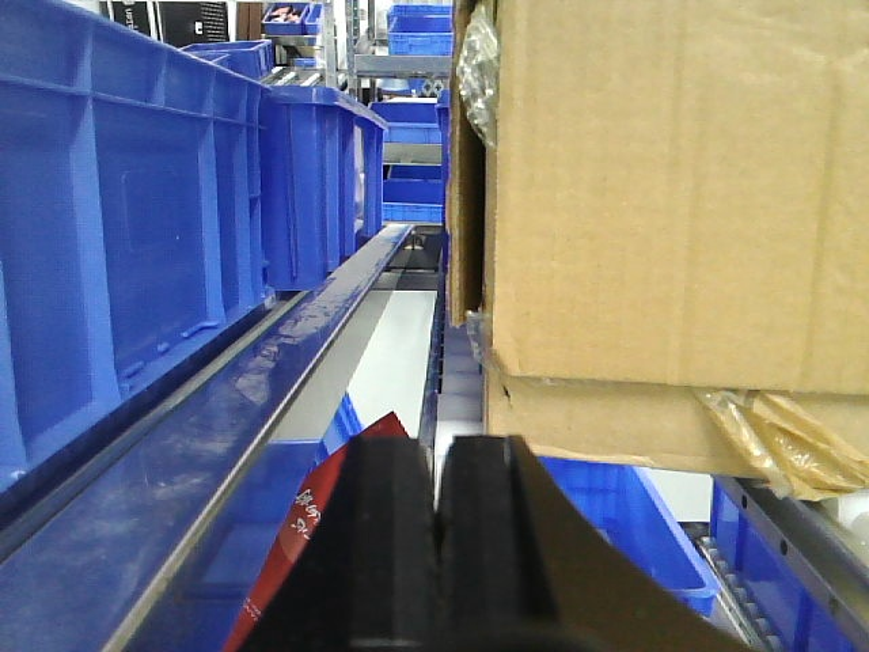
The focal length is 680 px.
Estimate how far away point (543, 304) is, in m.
0.257
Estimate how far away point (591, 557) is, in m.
0.078
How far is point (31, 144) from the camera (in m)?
0.241
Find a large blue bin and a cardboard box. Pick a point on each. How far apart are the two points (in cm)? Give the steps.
Large blue bin: pixel (308, 122), depth ≈ 55.6 cm
Cardboard box: pixel (666, 216), depth ≈ 24.7 cm
Difference across the image ≈ 21.9 cm
Depth difference = 55.6 - 24.7 = 30.9 cm
Distance = sqrt(difference across the image^2 + depth difference^2) = sqrt(21.9^2 + 30.9^2) = 37.9 cm
